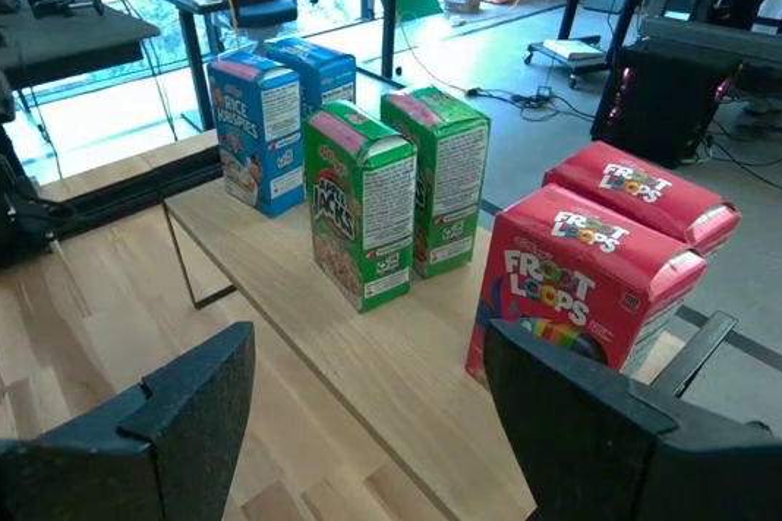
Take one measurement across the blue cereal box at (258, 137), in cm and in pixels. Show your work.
Actual size ≈ 13.2 cm
Endpoints: (250, 54), (267, 214)
Size in the image = √((267 − 250)² + (214 − 54)²) = 161 px
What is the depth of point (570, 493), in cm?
7.4
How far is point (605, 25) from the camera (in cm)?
372.7
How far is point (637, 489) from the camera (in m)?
0.059
